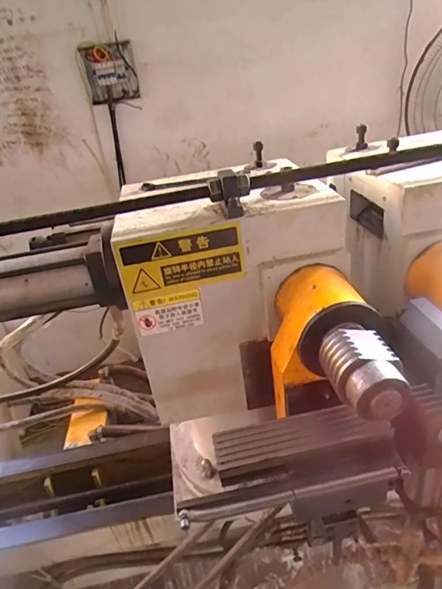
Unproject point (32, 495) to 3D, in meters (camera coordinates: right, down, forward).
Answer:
(-0.530, 0.565, 1.184)

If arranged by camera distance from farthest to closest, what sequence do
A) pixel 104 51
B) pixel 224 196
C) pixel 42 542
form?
pixel 104 51 > pixel 42 542 > pixel 224 196

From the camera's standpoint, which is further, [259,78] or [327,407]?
[259,78]

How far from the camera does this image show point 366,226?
0.912 metres

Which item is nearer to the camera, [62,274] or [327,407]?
[327,407]

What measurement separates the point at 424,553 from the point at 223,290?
609 mm

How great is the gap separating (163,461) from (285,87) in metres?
1.518

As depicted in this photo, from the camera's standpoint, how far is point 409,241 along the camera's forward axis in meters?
0.710

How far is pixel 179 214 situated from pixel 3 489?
3.313ft

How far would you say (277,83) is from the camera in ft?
5.771

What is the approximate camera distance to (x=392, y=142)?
31.52 inches

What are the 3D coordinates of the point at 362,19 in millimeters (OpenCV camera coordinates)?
(557, -1083, 1659)

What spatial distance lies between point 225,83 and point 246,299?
1.341 m

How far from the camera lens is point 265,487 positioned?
1.820ft

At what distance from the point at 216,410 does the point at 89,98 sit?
53.11 inches

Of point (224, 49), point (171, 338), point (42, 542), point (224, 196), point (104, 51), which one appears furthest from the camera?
point (224, 49)

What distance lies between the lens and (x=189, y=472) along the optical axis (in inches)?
39.88

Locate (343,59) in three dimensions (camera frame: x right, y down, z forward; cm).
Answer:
(49.5, -95.6, 171.1)

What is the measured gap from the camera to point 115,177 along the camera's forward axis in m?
1.764

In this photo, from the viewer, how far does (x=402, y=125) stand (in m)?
1.848

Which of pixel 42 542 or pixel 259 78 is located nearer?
pixel 42 542

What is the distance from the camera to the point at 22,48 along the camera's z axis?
144.6 cm

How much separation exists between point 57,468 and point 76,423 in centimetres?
24.7
